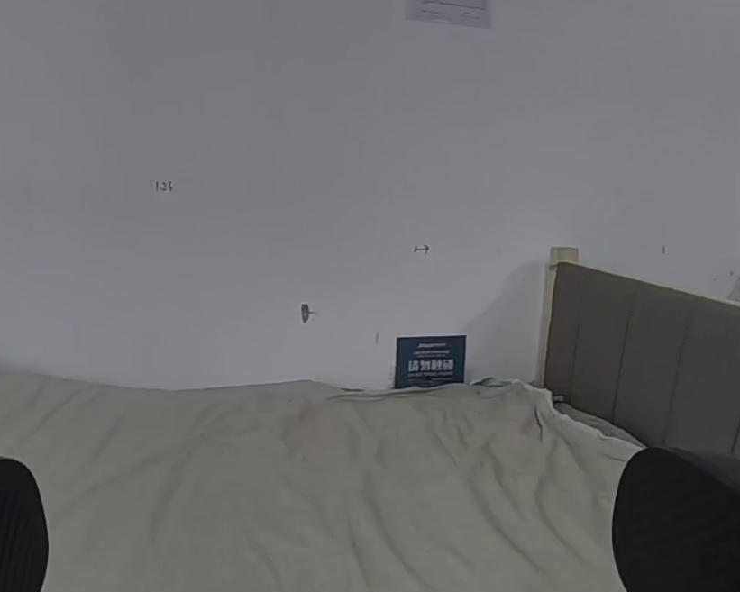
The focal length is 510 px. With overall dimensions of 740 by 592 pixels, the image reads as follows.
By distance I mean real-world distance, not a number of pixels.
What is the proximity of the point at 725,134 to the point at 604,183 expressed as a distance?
0.53m

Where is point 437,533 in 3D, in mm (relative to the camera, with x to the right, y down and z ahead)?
(93, 326, 656)

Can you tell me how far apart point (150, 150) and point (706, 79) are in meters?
1.60

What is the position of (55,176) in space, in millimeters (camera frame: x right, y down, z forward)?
(-747, -260, 1039)

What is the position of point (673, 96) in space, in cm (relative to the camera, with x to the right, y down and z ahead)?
(90.7, -54.2, 126.0)

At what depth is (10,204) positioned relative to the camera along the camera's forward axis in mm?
1031

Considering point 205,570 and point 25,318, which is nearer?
point 205,570

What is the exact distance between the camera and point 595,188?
1.27 meters

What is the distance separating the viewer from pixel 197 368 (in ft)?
3.87

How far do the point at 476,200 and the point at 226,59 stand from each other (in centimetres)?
68.8

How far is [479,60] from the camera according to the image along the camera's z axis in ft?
3.79

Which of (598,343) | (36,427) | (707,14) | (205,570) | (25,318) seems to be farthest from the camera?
(707,14)

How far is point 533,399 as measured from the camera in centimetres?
109.1

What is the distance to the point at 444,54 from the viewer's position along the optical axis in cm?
113.9

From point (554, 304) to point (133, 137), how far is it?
1063 mm

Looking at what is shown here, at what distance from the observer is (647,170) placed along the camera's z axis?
1285mm

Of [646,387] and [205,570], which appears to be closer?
[205,570]

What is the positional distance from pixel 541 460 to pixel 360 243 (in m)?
0.63

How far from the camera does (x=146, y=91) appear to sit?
40.93 inches

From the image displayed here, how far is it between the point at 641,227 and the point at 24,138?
1.64 m

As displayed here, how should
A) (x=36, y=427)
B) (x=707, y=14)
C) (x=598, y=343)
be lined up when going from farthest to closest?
(x=707, y=14)
(x=598, y=343)
(x=36, y=427)

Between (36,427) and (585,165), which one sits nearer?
(36,427)

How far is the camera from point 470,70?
1.16 metres
